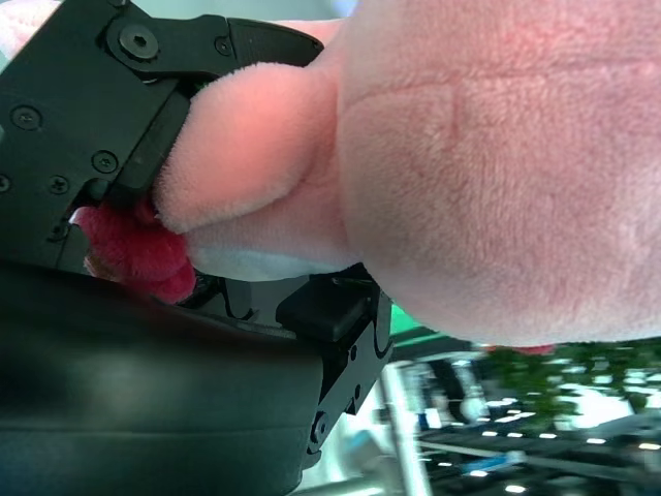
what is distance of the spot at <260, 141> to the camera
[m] 0.077 m
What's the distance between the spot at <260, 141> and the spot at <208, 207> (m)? 0.017 m
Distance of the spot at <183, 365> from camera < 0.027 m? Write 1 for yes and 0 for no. 0
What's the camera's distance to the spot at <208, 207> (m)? 0.080 m
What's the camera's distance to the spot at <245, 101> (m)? 0.076 m
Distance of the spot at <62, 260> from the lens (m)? 0.065 m
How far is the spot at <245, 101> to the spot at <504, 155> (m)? 0.047 m
